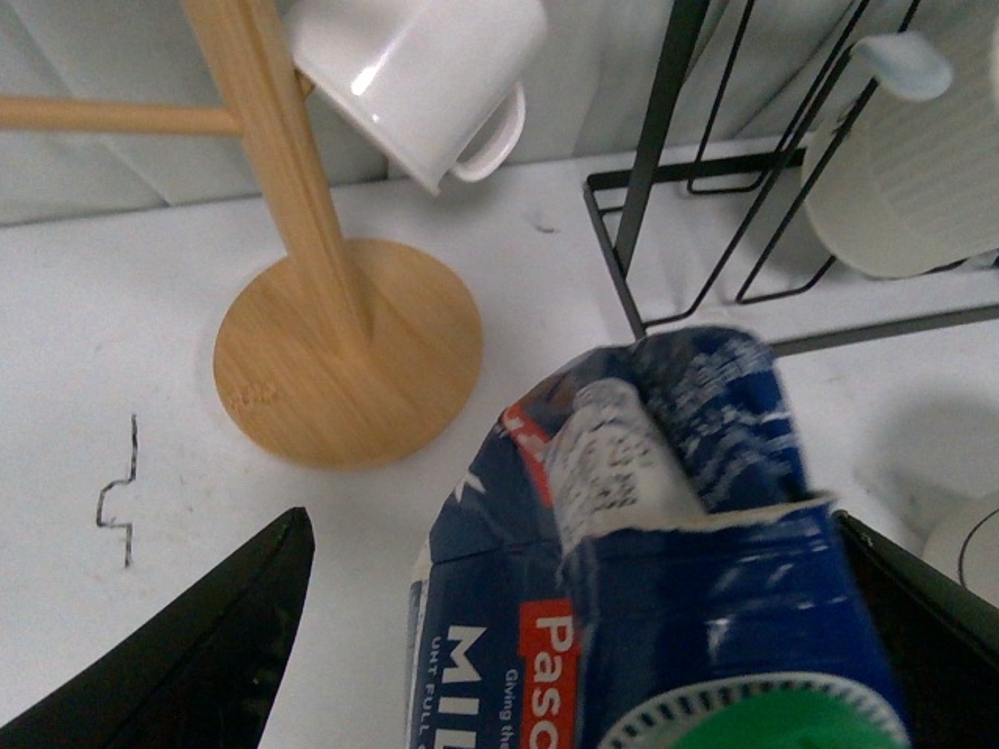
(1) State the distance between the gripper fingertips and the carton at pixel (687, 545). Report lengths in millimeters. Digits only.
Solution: 49
